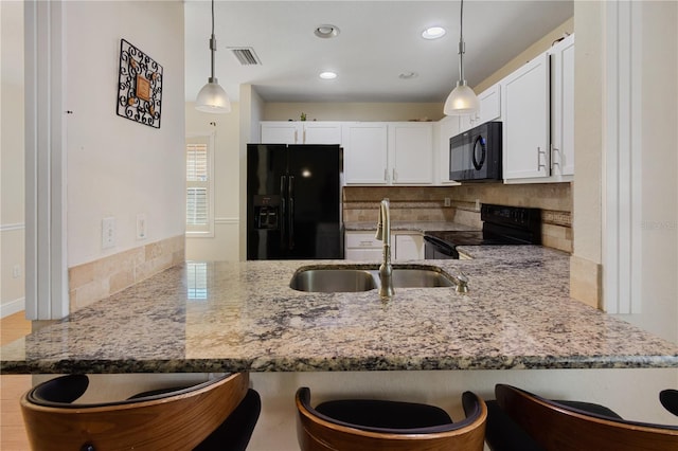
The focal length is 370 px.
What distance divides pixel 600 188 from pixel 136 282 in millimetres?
1698

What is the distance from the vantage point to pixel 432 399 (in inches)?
42.7

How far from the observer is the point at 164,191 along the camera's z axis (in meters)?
1.81

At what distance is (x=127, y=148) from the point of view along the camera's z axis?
147 cm

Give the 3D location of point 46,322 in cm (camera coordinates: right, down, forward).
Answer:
(-87, 29, 109)

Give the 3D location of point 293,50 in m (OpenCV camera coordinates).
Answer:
(-0.38, -1.48, 3.08)

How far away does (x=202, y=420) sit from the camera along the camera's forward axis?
2.46 ft

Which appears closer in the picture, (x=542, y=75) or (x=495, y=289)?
(x=495, y=289)

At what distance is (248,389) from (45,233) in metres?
0.76

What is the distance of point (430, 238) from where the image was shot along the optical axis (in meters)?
3.41

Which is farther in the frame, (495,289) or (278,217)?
(278,217)

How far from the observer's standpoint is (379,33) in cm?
275

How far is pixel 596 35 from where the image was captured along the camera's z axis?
43.3 inches

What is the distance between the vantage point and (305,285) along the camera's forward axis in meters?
1.84

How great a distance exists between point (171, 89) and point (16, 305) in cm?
353

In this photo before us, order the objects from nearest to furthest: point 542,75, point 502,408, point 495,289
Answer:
point 502,408
point 495,289
point 542,75

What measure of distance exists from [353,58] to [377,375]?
9.51ft

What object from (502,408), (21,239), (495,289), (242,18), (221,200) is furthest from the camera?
(221,200)

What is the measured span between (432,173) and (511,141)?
6.07ft

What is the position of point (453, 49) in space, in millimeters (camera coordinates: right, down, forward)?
(945, -1450, 3014)

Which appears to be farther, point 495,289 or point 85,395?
point 495,289

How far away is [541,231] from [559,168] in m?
0.81

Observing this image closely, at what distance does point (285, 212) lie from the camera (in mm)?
3703
